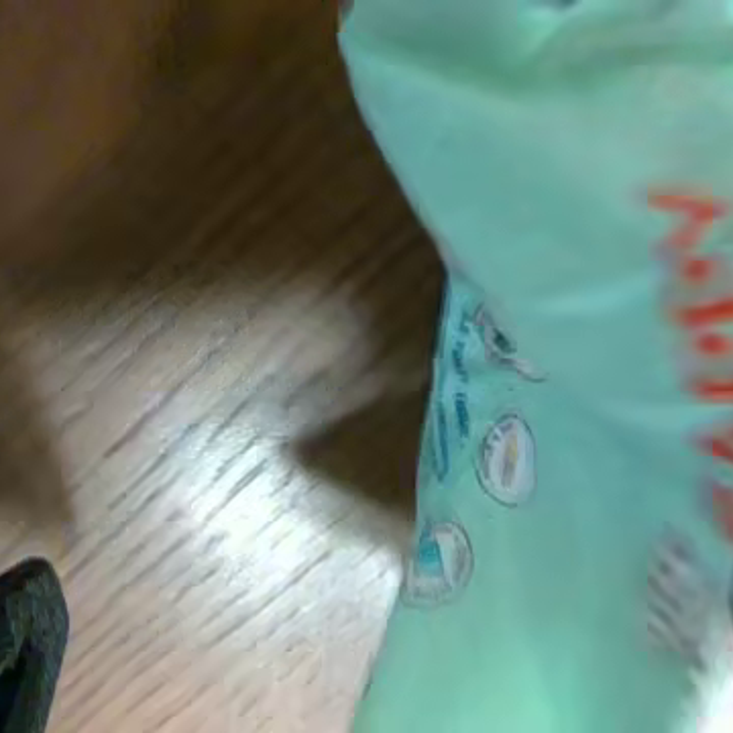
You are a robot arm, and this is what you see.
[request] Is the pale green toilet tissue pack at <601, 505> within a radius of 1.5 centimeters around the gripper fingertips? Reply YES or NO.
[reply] NO.
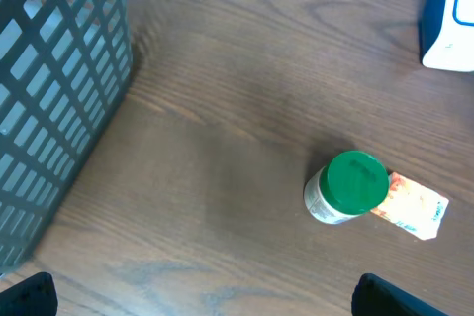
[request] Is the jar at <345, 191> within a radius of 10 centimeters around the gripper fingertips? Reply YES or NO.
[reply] NO.
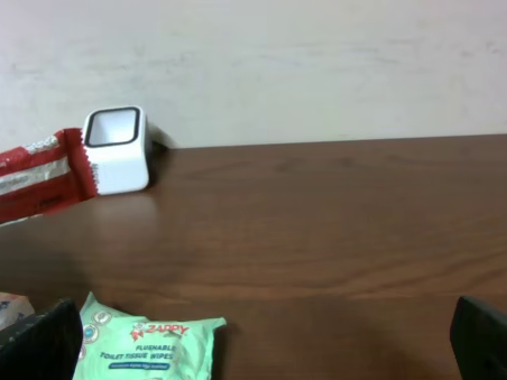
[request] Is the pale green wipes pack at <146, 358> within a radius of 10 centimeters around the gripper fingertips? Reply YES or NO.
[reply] NO.
